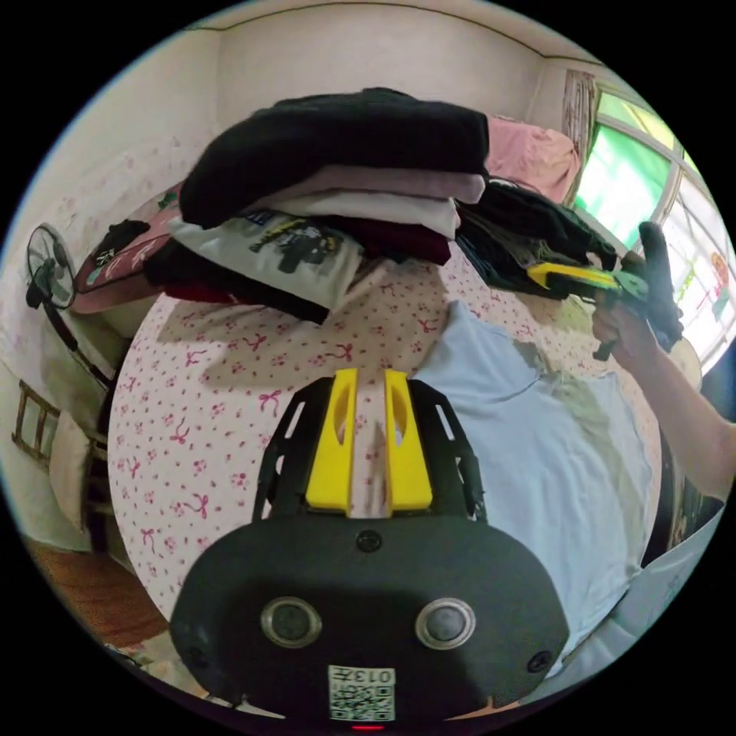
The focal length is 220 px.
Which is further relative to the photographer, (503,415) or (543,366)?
(543,366)

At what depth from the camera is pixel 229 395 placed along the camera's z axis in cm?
22.1

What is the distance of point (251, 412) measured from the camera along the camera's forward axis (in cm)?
21.5

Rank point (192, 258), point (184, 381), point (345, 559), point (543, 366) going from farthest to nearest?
point (543, 366) > point (184, 381) > point (192, 258) > point (345, 559)

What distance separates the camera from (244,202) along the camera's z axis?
5.62 inches

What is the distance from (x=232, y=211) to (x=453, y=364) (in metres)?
0.306

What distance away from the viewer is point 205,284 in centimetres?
21.7

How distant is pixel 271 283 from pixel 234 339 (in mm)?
103

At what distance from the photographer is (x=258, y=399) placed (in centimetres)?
22.3

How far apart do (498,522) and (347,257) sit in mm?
359

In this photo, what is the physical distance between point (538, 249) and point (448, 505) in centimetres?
49.3

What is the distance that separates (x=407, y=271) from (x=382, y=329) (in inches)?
6.06

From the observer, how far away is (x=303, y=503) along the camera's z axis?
6.0 cm

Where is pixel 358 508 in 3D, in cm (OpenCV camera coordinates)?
(-1.2, 12.7, 18.1)

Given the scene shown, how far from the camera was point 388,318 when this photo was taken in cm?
29.9

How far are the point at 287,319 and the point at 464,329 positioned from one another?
0.849ft

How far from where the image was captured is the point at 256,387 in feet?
0.755

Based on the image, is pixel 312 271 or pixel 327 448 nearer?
pixel 327 448

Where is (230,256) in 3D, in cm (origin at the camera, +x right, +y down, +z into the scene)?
(-16.1, -13.5, 19.6)

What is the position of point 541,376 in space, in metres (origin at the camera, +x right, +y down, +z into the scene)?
(0.272, 0.003, 0.280)

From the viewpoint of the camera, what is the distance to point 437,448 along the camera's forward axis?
0.077 meters

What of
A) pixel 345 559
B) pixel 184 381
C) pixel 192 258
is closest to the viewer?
pixel 345 559
